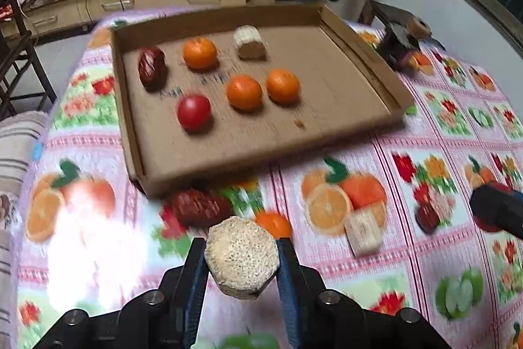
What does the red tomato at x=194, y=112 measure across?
~2.9 centimeters

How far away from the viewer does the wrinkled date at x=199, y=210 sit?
~18.7 centimeters

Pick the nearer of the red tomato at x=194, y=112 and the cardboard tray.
the red tomato

